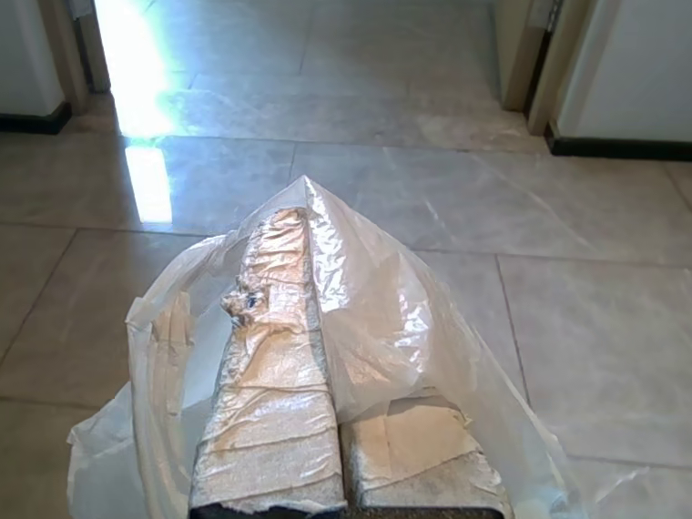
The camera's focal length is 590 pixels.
Q: Judging by depth only, is the spot at <666, 308> nearer to the viewer than the spot at <648, 76>? Return JSON.
A: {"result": true}
Q: How much depth separates the spot at <551, 407> from the spot at <155, 213> in centimeters? Return JSON.
A: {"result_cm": 27.9}
Q: I need to know which is nearer the camera, the spot at <533, 111> or the spot at <619, 393>. Return JSON.
A: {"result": "spot at <619, 393>"}
Q: How far is the spot at <671, 380> from me, looking through this camera in centimeters? Return JSON.
A: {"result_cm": 95.7}
Q: Distance of the spot at <551, 407> relative to the spot at <619, 393> in centimeters? Return JSON.
A: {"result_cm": 11.0}
Q: Judging from the image, how far is the spot at <533, 111> from the spot at <671, 380> in centimeters? Return JSON.
A: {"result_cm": 75.7}
